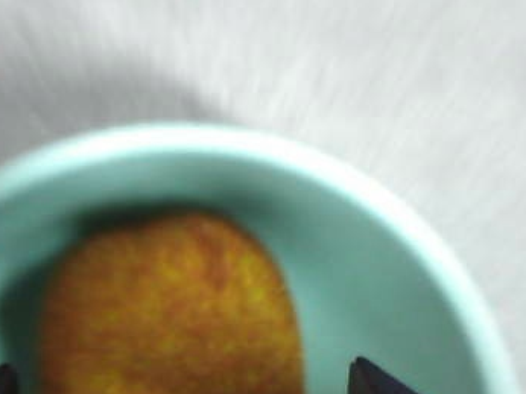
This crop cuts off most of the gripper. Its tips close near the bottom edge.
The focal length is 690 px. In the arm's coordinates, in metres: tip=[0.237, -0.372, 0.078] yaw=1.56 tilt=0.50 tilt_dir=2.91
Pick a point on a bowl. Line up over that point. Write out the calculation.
Bowl: pixel (403, 260)
Where the gripper would land: (188, 378)
Offset right in the image ~ 0.040 m
Offset up in the image ~ 0.021 m
Image right, in the arm's axes = (cos(yaw), sin(yaw)) = (cos(1.56), sin(1.56)) = (0.011, 1.000)
Image up, in the arm's axes = (-sin(yaw), cos(yaw)) = (-1.000, 0.011)
Move = offset right * image right + offset up * image up = 0.040 * (0.011, 1.000) + 0.021 * (-1.000, 0.011) = (-0.021, 0.040) m
Goal = tip + move = (0.237, -0.372) + (-0.021, 0.040) = (0.216, -0.332) m
Distance to move = sqrt((-0.021)**2 + 0.040**2) = 0.045 m
Lined up already (within 0.02 m)? 0.045 >= 0.02, so no
